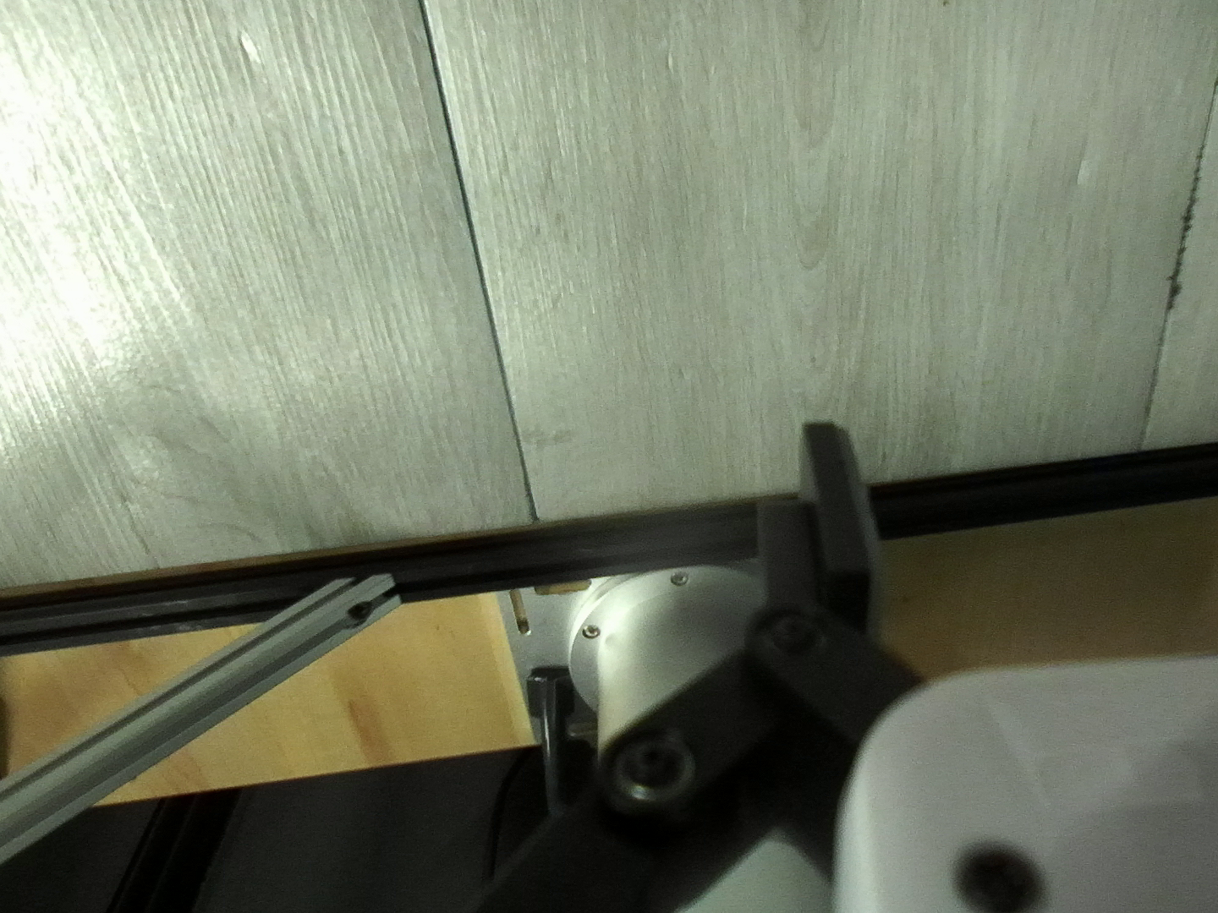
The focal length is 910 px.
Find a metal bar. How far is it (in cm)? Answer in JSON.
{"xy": [29, 803], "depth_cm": 33.5}
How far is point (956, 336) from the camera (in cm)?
41.6
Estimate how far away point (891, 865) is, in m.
0.071
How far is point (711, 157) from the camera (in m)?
0.360
